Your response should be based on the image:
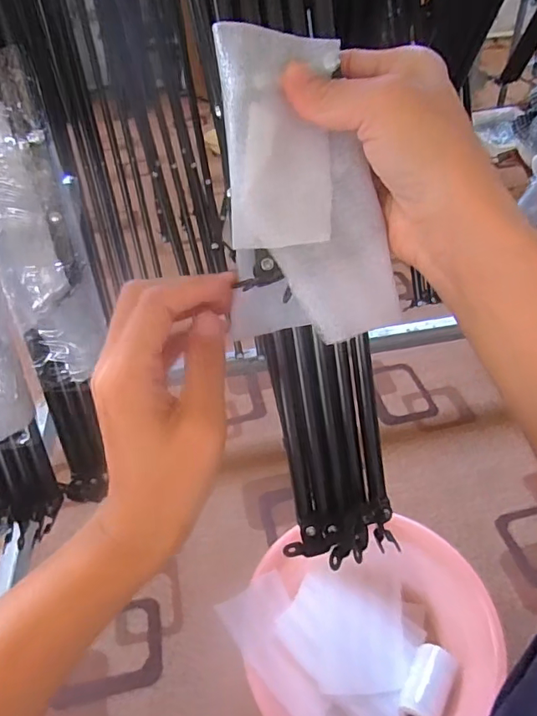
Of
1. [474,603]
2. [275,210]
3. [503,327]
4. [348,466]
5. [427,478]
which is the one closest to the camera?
[503,327]

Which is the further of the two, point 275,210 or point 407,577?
point 407,577

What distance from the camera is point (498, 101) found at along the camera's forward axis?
2.445 m

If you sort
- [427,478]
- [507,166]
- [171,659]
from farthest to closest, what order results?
1. [507,166]
2. [427,478]
3. [171,659]

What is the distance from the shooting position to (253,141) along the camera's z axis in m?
0.223

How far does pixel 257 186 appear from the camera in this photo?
0.222 meters

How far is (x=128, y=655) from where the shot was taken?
33.36 inches

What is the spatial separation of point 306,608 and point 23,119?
760 millimetres

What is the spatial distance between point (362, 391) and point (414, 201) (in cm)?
11.1

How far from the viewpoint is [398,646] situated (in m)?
0.794

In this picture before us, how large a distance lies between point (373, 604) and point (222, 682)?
0.267 m

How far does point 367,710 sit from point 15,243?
0.766 metres

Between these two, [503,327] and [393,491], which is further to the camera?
[393,491]

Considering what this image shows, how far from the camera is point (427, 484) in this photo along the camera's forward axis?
105.4 cm

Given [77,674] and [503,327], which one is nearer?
[503,327]

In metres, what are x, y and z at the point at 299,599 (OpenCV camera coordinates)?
(0.049, 0.384, 0.806)

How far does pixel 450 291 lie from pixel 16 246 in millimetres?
244

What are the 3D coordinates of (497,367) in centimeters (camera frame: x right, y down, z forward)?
(9.6, 0.4, 21.3)

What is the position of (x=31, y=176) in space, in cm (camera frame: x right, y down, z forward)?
(-13.9, -10.6, 29.8)

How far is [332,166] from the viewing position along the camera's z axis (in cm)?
22.5

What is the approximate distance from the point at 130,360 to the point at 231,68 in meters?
0.136

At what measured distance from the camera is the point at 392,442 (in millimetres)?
1230

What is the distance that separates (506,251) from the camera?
18.5 centimetres
